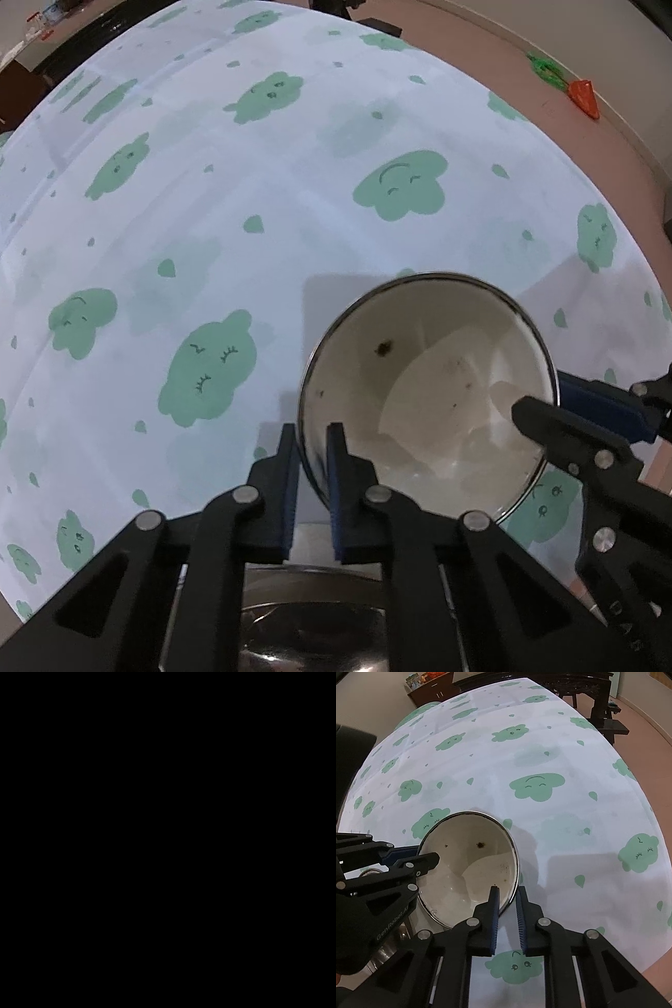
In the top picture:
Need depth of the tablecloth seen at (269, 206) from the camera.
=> approximately 169 millimeters
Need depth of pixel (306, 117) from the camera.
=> approximately 179 millimeters
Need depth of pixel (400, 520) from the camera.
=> approximately 65 millimeters
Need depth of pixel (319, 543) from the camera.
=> approximately 142 millimeters
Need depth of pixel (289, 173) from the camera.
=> approximately 172 millimeters
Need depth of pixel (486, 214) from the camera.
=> approximately 170 millimeters
